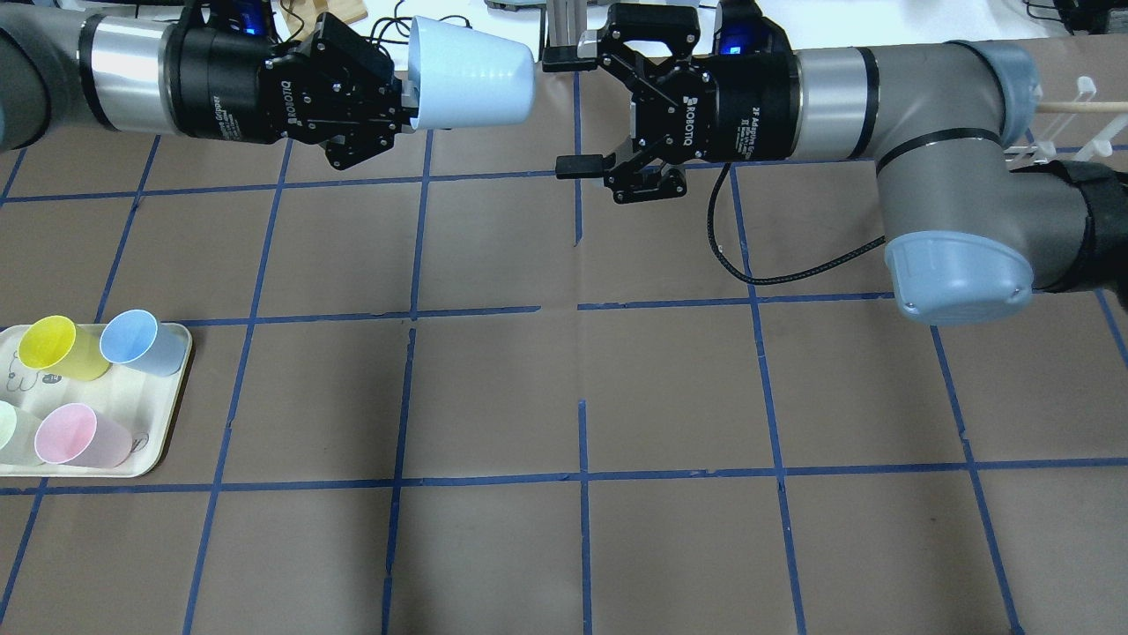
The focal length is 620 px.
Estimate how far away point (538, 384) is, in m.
0.838
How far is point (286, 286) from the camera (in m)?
0.925
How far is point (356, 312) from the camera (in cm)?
90.0
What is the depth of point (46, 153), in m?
1.060
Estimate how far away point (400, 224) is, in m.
0.957
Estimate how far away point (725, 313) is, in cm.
86.7
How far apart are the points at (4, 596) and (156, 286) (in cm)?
43.7
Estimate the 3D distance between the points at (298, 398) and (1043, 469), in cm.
96.9
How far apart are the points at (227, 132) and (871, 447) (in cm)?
77.3
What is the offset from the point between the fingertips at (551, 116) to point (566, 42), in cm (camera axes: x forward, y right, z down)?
-4.5, 1.1, -3.5
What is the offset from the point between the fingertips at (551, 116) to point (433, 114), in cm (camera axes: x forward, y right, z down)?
-3.3, -8.1, 0.9
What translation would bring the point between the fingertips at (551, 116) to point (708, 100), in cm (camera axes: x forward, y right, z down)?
-4.4, 10.8, 0.3
